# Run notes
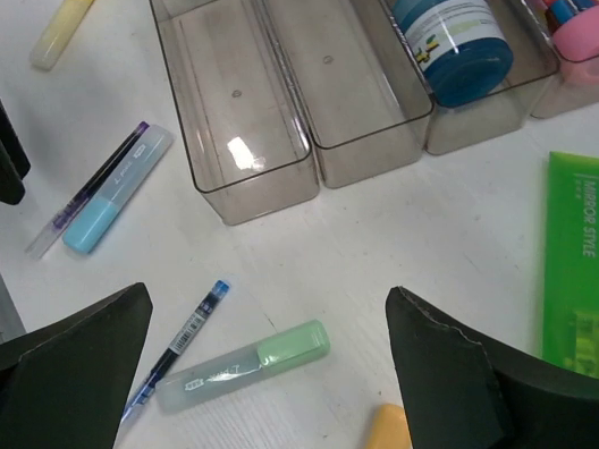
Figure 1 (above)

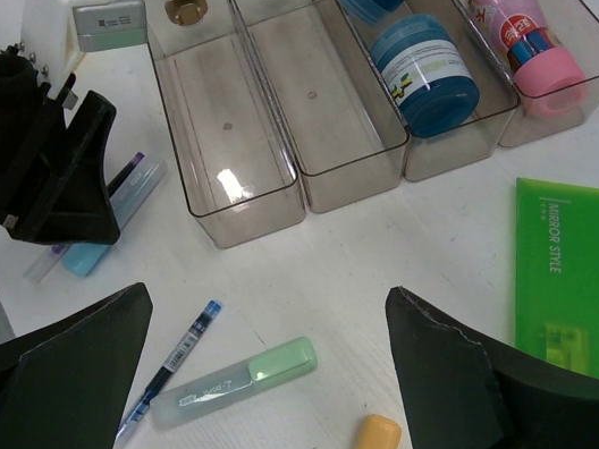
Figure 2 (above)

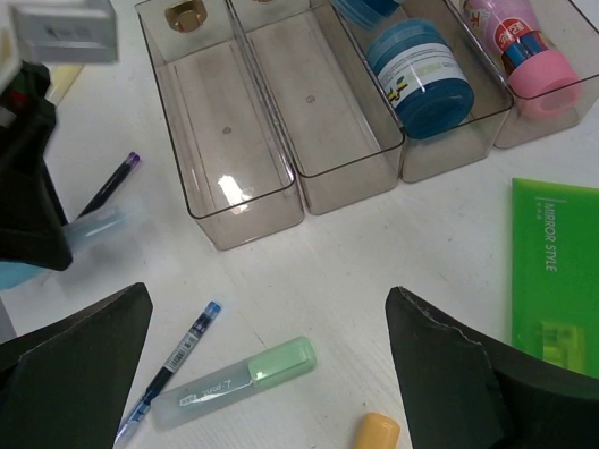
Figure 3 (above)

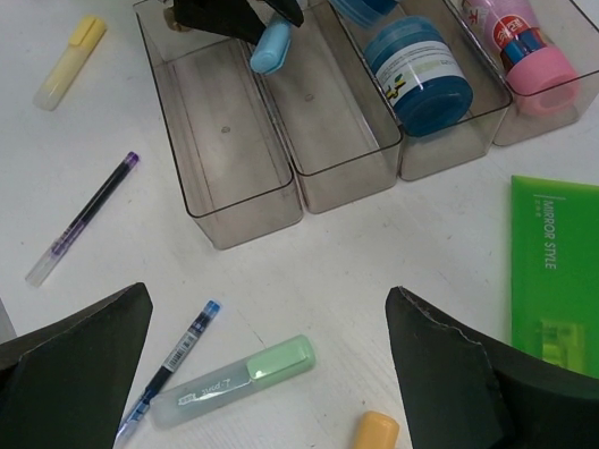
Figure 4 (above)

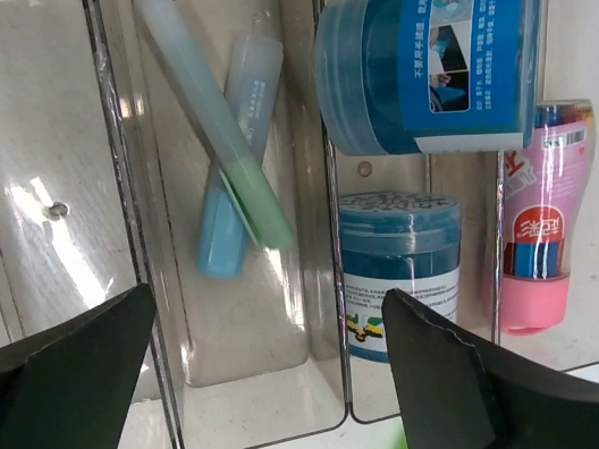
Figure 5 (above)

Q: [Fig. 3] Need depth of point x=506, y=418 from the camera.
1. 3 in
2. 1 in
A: 1. 3 in
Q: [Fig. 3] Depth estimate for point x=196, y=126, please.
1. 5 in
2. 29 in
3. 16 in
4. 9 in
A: 3. 16 in
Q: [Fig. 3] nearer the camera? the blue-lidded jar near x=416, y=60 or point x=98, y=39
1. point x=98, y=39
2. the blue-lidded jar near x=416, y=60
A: 1. point x=98, y=39
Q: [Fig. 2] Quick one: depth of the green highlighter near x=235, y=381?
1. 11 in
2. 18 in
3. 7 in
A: 1. 11 in
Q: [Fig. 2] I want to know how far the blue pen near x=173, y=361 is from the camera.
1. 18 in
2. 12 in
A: 2. 12 in
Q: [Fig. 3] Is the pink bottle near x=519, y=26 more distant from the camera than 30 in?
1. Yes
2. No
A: 2. No
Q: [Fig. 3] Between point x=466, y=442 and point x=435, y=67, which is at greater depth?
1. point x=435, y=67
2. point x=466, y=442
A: 1. point x=435, y=67
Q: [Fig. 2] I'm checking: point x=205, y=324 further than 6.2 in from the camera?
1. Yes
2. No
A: 1. Yes
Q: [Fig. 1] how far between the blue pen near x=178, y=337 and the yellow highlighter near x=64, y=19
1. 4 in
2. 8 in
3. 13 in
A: 3. 13 in
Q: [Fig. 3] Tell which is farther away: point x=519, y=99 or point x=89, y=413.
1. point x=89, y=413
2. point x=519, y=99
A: 2. point x=519, y=99
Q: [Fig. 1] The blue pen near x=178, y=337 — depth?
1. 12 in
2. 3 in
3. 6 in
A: 1. 12 in
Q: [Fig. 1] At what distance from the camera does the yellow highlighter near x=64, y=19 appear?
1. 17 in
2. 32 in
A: 1. 17 in
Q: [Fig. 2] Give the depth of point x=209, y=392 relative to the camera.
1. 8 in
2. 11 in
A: 2. 11 in
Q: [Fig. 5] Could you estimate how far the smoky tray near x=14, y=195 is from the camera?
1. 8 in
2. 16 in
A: 1. 8 in
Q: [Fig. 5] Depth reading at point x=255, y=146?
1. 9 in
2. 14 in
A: 1. 9 in
